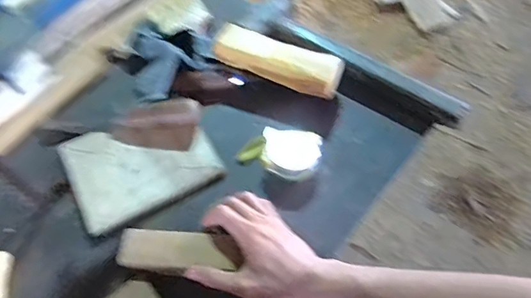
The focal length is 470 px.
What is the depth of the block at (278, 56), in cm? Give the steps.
Edges: (214, 41), (340, 81)
Actual size ≈ 18.8 cm
Apparent size = √((340 - 214)² + (81 - 41)²) = 132 px
Distance = focal length × actual size / apparent size = 470 × 18.8 / 132 = 66.9 cm
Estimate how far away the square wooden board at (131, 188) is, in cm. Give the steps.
Edges: (73, 194), (209, 140)
Actual size ≈ 19.5 cm
Apparent size = √((209 - 73)² + (194 - 140)²) = 146 px
Distance = focal length × actual size / apparent size = 470 × 19.5 / 146 = 62.8 cm
